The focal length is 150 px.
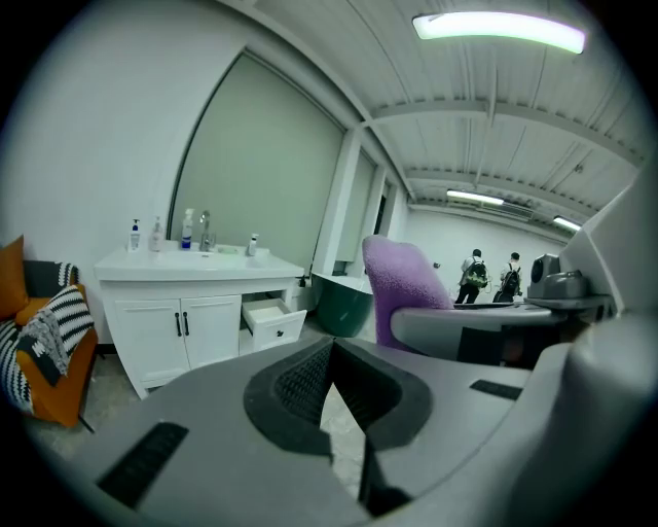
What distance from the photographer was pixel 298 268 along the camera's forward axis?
0.950 metres

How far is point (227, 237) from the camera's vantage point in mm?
1131

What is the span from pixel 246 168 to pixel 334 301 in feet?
4.618

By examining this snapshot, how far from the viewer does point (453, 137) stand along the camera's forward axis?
4.950 feet

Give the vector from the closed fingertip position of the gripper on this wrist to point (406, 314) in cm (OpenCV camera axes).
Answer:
(4.2, -1.8, -1.5)

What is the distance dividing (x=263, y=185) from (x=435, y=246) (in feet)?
14.261

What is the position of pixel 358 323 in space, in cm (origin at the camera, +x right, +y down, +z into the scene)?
(27.9, 64.3, 153.3)

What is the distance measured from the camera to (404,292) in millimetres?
104

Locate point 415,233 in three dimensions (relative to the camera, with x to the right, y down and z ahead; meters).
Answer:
(2.433, -0.826, 4.115)

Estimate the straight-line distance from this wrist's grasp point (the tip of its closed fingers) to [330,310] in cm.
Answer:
146.1

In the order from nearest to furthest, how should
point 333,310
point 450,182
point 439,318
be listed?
point 439,318, point 333,310, point 450,182

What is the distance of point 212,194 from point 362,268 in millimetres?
2368

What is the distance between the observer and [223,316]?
2.150 ft

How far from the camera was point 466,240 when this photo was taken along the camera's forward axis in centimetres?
334.6

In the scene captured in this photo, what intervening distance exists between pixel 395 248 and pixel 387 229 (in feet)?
11.189

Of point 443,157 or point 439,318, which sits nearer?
point 439,318

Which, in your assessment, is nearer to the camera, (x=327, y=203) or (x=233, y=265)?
(x=233, y=265)

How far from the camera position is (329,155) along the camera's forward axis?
5.555 feet

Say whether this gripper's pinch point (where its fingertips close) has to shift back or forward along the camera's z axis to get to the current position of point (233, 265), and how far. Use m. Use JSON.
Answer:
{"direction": "forward", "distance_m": 0.602}

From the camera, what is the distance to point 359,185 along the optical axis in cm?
231.4

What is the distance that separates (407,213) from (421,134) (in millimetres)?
2607

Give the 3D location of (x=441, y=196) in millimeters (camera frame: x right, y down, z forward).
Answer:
(2935, -1752, 3451)

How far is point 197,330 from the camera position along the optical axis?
1.832 ft

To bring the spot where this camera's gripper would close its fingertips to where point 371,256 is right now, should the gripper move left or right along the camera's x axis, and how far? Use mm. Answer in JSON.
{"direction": "right", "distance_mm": 24}

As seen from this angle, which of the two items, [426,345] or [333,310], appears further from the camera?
[333,310]

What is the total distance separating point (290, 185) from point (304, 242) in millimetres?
661

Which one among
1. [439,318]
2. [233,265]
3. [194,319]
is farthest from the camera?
[233,265]
